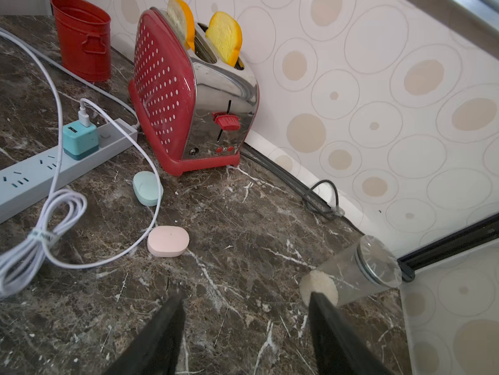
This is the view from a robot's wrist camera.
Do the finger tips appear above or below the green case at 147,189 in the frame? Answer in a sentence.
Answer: In the frame, the finger tips are below the green case at 147,189.
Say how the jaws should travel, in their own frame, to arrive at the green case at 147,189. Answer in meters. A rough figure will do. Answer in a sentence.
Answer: Move 0.17 m to the left, 0.07 m down and 0.24 m forward.
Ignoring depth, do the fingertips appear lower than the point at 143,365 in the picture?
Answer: No.
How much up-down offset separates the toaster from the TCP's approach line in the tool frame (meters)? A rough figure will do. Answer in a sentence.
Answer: Seen from the wrist camera, the toaster sits off the gripper axis vertically, at 0.06 m up.
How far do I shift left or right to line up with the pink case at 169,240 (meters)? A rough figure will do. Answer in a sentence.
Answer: Taken left-right from the claw, the pink case at 169,240 is located 0.12 m to the left.
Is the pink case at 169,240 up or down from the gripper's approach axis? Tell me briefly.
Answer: You'd move down.
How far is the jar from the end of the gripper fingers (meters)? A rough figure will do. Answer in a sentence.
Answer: The separation between the fingertips and the jar measures 0.26 m.
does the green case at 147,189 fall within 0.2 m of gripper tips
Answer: no
